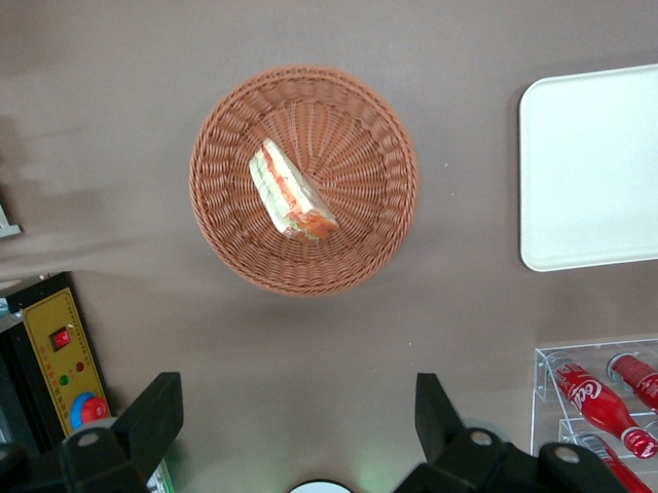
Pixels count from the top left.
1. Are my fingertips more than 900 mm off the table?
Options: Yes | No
No
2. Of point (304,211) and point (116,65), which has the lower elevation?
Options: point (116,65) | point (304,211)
point (116,65)
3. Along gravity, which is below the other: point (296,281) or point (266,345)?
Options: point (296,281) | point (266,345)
point (266,345)
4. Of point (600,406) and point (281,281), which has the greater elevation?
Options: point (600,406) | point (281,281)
point (600,406)
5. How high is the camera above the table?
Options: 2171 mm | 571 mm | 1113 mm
571 mm
